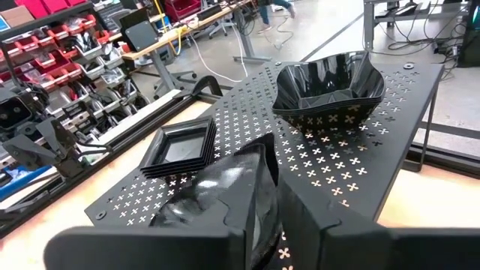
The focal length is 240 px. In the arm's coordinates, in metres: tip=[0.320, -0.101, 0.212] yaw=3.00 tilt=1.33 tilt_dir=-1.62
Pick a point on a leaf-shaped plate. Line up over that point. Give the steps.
Leaf-shaped plate: at (224, 196)
Spot straight below the gripper: (295, 250)
Error right in the image ≈ -0.008 m
Error up in the image ≈ -0.027 m (measured in the arm's xy plane; from this camera angle, the point appears above the landing spot)
Image right, in the arm's axes = (cos(yaw), sin(yaw)) = (cos(3.00), sin(3.00)) = (-0.990, 0.141)
Image up, in the arm's axes = (-sin(yaw), cos(yaw)) = (-0.141, -0.990)
Move = error right × image right + error up × image up = -0.008 × (-0.990, 0.141) + (-0.027) × (-0.141, -0.990) = (0.012, 0.026) m
Target = tip + move = (0.320, -0.101) + (0.012, 0.026) = (0.332, -0.075) m
Distance to move = √(0.012² + 0.026²) = 0.029 m
Lined up to begin with (within 0.02 m)? 0.029 ≥ 0.02, so no
